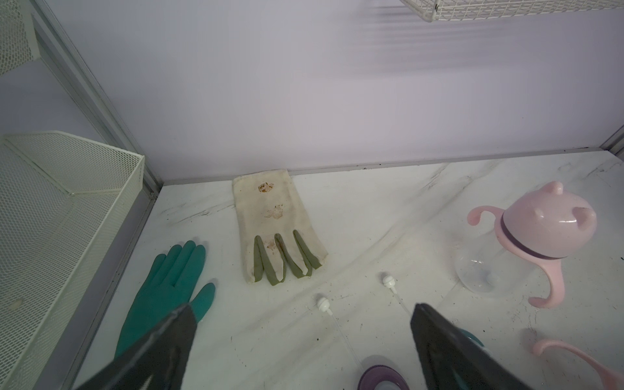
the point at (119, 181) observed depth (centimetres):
30
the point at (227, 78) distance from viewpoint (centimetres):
40
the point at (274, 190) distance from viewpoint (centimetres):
48
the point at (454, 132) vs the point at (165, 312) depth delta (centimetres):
20
